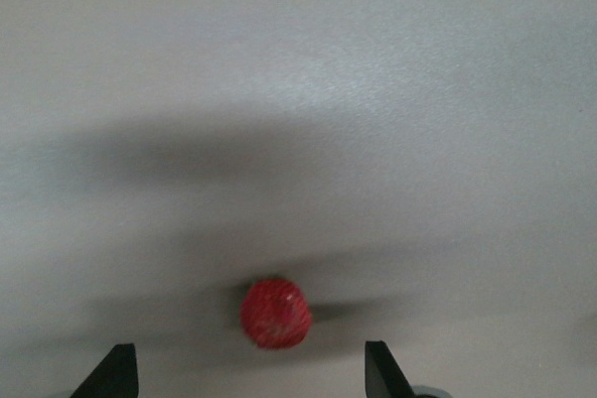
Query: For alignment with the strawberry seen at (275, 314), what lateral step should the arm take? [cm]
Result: I'd say 1.0 centimeters to the right.
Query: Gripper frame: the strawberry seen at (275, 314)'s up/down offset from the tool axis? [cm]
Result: Roughly 1.3 centimeters up.
